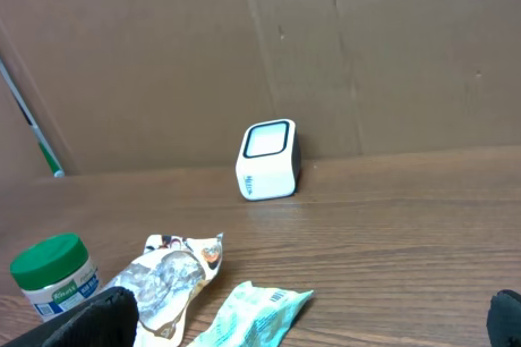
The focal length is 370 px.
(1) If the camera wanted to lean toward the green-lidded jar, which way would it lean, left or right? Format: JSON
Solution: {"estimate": "left"}
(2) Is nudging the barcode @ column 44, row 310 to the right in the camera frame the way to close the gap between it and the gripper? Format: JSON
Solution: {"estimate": "yes"}
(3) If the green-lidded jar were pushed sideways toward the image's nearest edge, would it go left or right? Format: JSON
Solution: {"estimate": "left"}
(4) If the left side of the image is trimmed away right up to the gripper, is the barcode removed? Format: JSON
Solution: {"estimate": "yes"}
